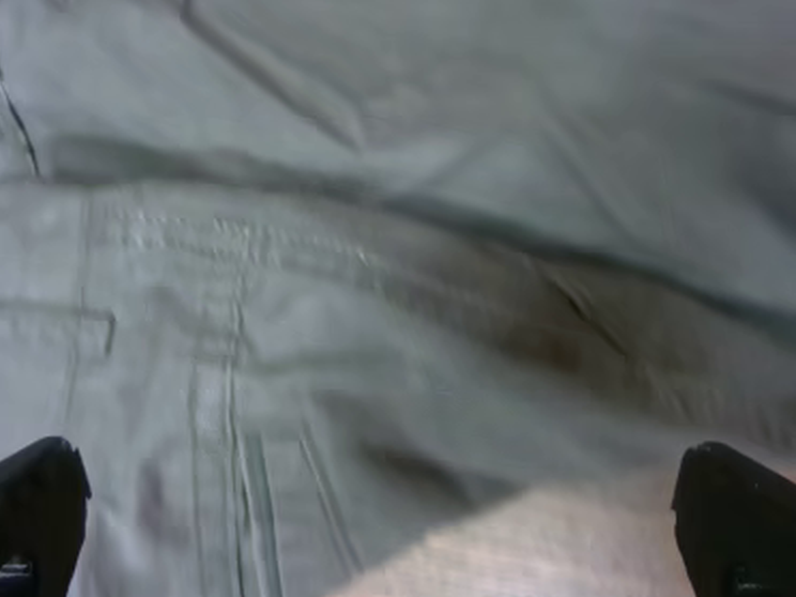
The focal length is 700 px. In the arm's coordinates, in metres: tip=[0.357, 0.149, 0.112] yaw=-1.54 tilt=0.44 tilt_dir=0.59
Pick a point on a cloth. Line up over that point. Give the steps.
Cloth: pixel (401, 176)
Spot straight below the gripper: (477, 317)
Offset right in the picture ≈ -0.025 m
Offset up in the picture ≈ 0.043 m
Picture right, in the arm's axes = (cos(yaw), sin(yaw)) = (cos(-1.54), sin(-1.54)) = (0.031, -1.000)
Picture up, in the arm's axes = (-sin(yaw), cos(yaw)) = (1.000, 0.031)
Move = offset right × picture right + offset up × picture up = -0.025 × (0.031, -1.000) + 0.043 × (1.000, 0.031) = (0.042, 0.026) m
Goal = tip + move = (0.357, 0.149) + (0.042, 0.026) = (0.399, 0.175) m
Length of the move = √(0.042² + 0.026²) = 0.049 m
Lined up to begin with (within 0.02 m)? 0.049 ≥ 0.02, so no
